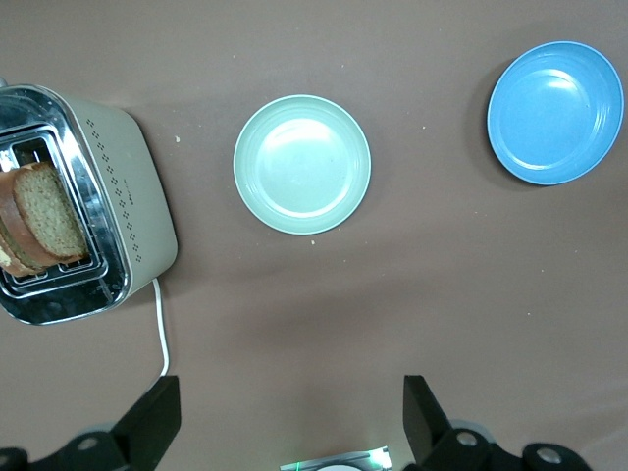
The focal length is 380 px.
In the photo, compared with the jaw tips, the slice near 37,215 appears higher.
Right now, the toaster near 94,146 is 14.7 inches from the gripper tips.
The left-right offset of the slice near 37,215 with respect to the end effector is 10.4 inches to the left.
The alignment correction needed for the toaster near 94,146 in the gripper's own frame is 9.1 inches to the left and 5.5 inches up.
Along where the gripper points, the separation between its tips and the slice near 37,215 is 8.3 inches.
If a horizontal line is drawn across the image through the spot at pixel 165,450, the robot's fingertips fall above it.
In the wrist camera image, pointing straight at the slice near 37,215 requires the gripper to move up.
